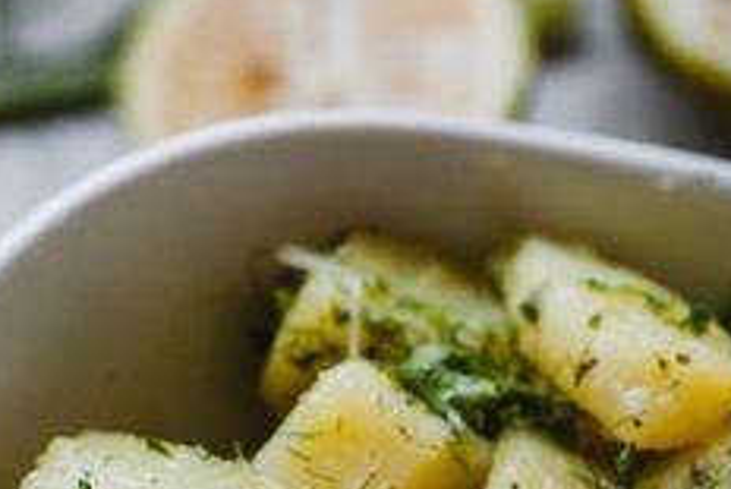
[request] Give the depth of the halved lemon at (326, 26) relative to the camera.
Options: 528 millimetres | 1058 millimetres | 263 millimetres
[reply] 528 millimetres
